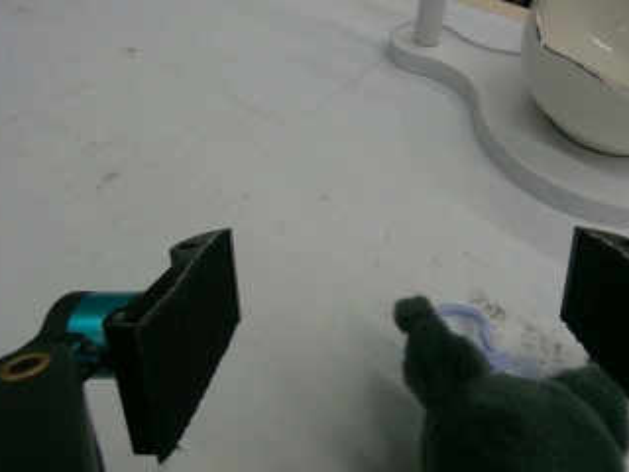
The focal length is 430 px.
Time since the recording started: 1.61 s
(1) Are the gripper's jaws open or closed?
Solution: The gripper's jaws are open.
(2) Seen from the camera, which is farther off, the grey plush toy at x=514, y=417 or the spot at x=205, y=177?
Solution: the spot at x=205, y=177
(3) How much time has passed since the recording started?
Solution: 1.61 s have passed since the recording started.
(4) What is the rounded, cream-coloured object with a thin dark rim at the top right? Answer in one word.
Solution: Bowl
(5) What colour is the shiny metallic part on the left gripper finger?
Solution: Teal blue
